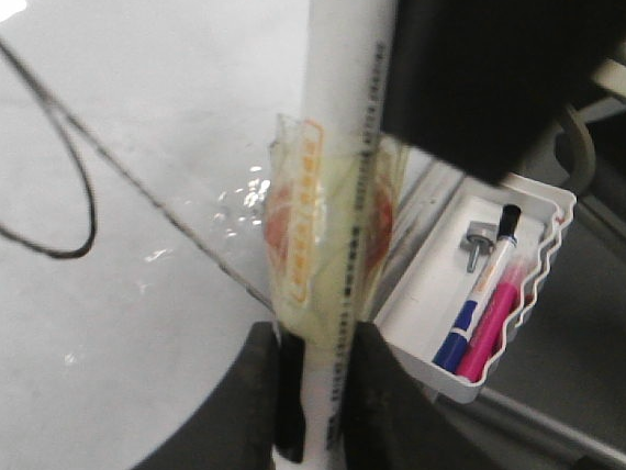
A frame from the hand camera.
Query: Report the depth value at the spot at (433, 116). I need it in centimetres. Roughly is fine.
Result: Roughly 9 centimetres.
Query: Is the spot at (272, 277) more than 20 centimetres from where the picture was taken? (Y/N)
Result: N.
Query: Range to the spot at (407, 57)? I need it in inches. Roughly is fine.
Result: Its depth is about 3 inches.
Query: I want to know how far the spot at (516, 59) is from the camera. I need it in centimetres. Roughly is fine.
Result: Estimated at 8 centimetres.
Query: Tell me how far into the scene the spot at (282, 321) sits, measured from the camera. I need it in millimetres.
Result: It's about 102 millimetres away.
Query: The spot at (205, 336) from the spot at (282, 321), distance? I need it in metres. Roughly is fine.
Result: Around 0.09 metres, point to point.
